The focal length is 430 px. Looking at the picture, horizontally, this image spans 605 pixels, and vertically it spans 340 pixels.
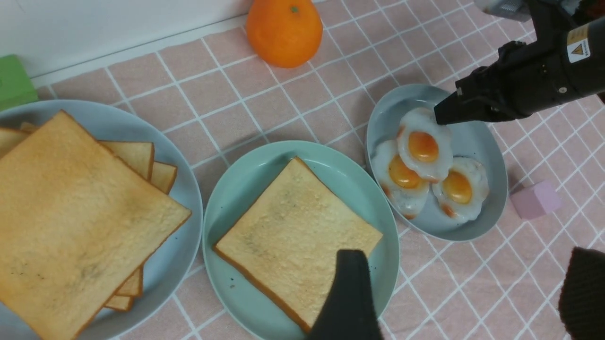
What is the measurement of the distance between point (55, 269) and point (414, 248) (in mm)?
326

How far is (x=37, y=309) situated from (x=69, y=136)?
0.112 m

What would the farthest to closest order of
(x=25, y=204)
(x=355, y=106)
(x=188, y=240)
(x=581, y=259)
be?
(x=355, y=106) → (x=188, y=240) → (x=25, y=204) → (x=581, y=259)

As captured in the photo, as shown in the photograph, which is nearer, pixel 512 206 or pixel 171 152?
pixel 171 152

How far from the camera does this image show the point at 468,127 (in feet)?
1.737

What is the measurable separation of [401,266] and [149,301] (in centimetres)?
24.3

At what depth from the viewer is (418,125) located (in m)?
0.456

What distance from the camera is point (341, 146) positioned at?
0.467 m

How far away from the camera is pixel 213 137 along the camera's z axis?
1.365 feet

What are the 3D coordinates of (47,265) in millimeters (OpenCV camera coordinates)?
(-157, 55, 262)

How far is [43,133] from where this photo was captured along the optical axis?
28.3 centimetres

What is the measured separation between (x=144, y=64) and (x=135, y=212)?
18.3 centimetres

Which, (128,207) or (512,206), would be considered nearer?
(128,207)

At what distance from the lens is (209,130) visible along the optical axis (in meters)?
0.417

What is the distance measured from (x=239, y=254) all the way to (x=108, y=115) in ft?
0.505

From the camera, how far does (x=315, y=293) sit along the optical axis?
1.119ft

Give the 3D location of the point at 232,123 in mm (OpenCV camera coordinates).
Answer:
(-73, -53, 430)

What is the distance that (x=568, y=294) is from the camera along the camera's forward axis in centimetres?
11.6

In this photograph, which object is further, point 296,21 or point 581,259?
point 296,21

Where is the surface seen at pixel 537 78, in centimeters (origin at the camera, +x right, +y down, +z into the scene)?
(18.8, -7.8, 34.7)

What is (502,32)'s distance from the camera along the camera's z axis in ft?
2.202

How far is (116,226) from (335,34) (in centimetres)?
36.5

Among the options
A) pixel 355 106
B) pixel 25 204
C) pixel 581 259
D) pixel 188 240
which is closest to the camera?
pixel 581 259
